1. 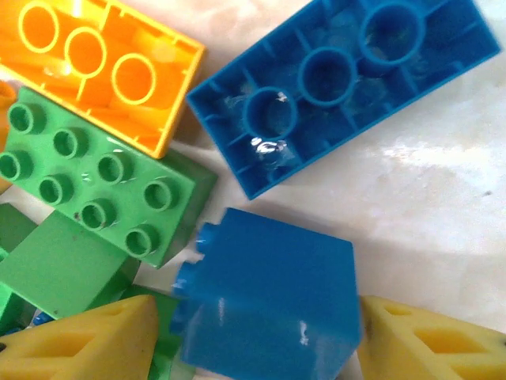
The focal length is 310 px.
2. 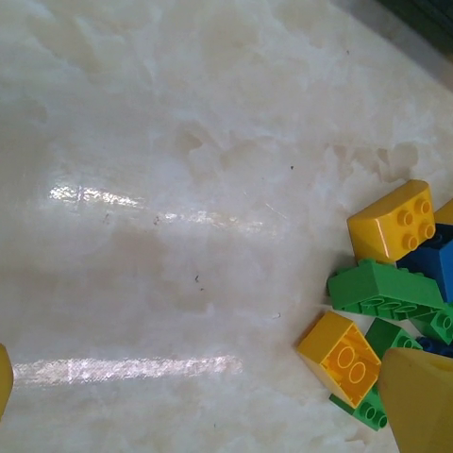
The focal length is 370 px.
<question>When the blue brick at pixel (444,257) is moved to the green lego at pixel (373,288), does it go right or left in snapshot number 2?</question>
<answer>left</answer>
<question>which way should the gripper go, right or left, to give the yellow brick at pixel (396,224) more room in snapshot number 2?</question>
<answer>left</answer>
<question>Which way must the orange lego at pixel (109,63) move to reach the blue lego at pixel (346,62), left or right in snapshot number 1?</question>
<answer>right</answer>
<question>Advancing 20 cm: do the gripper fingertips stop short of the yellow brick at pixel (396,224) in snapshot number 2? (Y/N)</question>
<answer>N</answer>
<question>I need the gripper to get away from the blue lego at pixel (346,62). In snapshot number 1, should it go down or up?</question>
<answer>down</answer>
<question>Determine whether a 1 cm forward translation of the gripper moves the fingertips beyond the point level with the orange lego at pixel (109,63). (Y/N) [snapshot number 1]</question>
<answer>N</answer>
